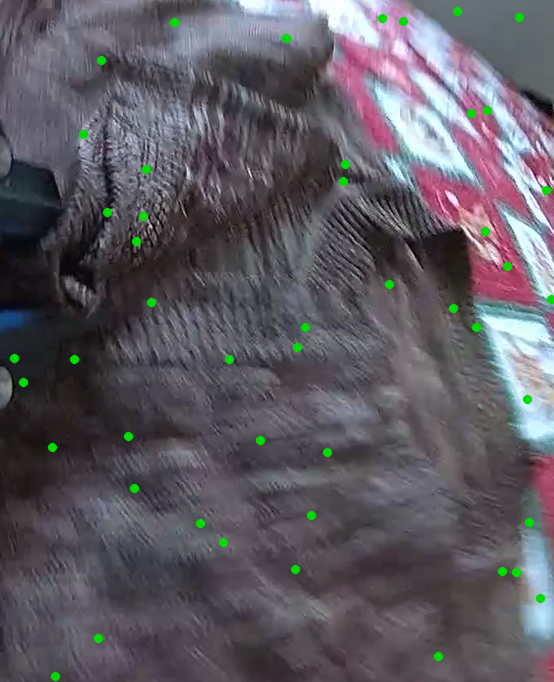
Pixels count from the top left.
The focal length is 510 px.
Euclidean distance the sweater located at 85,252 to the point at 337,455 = 0.09 m
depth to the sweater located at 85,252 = 0.10 m
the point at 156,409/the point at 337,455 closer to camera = the point at 156,409
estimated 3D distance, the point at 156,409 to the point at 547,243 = 0.40 m
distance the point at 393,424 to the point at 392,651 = 0.08 m
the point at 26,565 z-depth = 0.08 m
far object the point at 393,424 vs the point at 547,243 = the point at 547,243
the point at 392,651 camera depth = 0.12 m
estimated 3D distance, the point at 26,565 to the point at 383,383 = 0.13 m
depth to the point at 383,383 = 0.18 m
